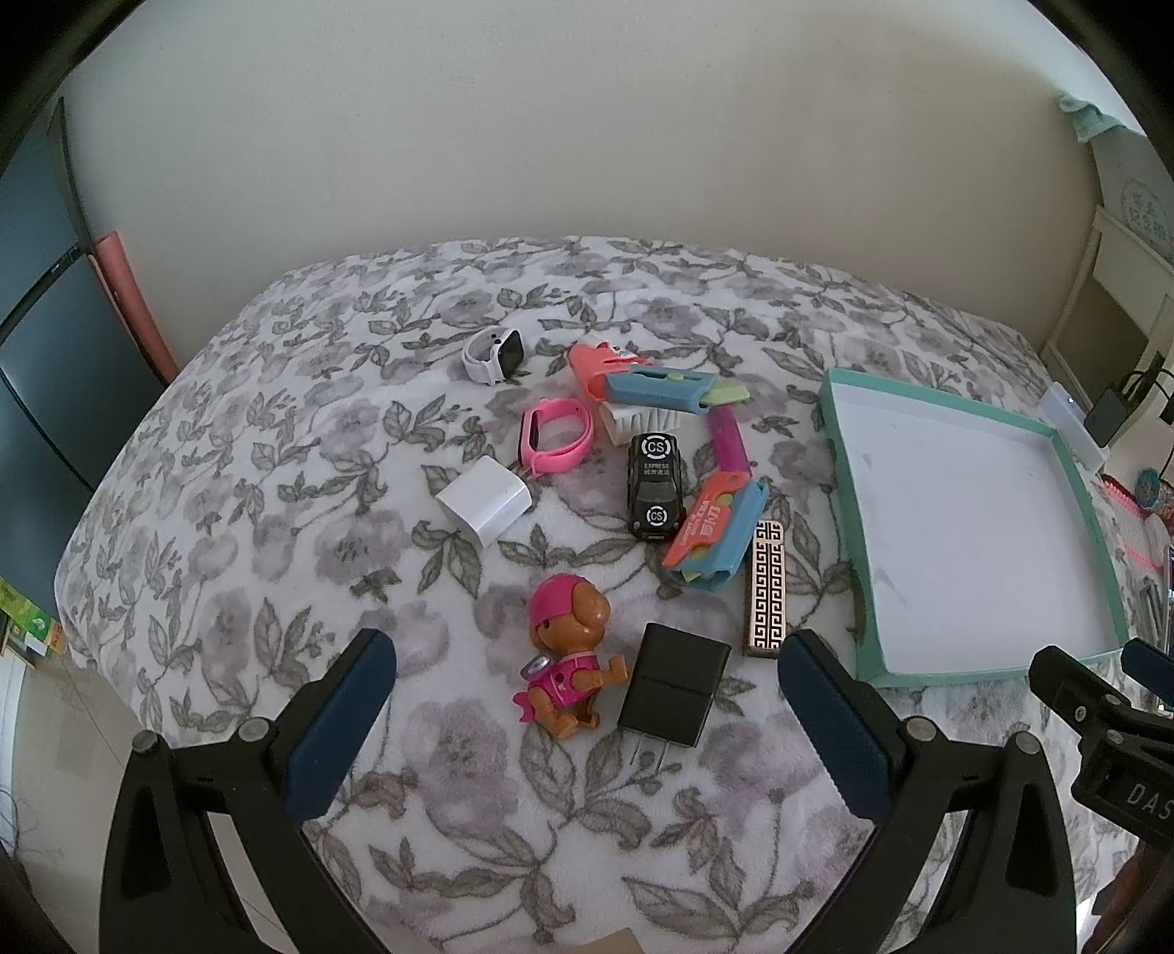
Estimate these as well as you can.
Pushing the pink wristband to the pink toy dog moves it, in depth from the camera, closer
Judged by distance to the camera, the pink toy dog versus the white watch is closer.
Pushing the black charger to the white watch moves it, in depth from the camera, farther
